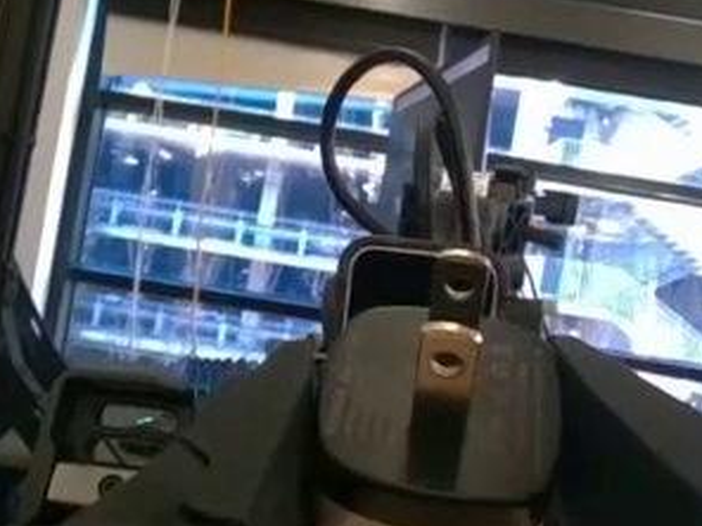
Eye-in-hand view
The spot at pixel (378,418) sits 9 centimetres from the camera.
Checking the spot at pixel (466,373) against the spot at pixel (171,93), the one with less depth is the spot at pixel (466,373).
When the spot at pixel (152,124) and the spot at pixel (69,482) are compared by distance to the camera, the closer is the spot at pixel (69,482).
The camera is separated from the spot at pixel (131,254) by 346 centimetres.
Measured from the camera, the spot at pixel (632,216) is 343 centimetres away.
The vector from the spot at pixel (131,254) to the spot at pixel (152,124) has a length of 59 centimetres.
